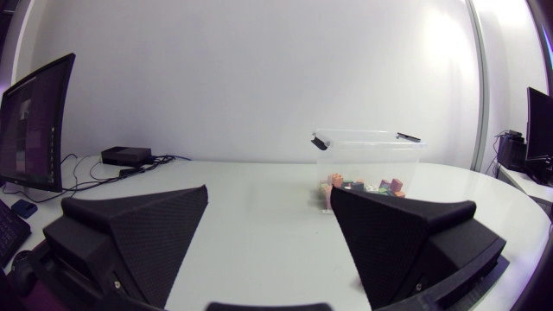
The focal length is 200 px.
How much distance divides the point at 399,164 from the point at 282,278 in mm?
358

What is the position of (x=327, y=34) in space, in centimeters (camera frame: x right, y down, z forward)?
(24.7, -44.5, 71.2)

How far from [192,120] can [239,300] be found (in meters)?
0.722

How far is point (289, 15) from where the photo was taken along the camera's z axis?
2.286 ft

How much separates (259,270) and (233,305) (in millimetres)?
78

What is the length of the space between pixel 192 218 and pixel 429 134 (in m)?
1.149

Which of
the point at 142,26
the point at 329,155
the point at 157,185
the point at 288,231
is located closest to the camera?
the point at 288,231

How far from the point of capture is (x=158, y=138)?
803 millimetres

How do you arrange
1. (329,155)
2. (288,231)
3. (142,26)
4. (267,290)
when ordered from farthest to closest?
(142,26), (329,155), (288,231), (267,290)

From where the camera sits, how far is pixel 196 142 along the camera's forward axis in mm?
807

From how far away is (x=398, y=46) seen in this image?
27.93 inches

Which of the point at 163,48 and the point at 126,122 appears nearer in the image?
the point at 163,48

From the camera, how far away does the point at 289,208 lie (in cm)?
45.4

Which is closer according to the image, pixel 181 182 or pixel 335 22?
pixel 181 182

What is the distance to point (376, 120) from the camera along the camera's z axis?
0.783 m

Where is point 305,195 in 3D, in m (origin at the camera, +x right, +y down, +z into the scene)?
(0.103, 0.152, 0.523)

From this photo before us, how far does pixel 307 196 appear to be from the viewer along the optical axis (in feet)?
1.700

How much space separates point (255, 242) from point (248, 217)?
88mm

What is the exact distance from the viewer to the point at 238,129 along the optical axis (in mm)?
795

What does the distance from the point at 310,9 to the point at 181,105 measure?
0.698m

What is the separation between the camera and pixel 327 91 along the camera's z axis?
2.498 feet

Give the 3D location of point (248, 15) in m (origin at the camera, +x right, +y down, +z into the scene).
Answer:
(-0.084, -0.526, 0.696)
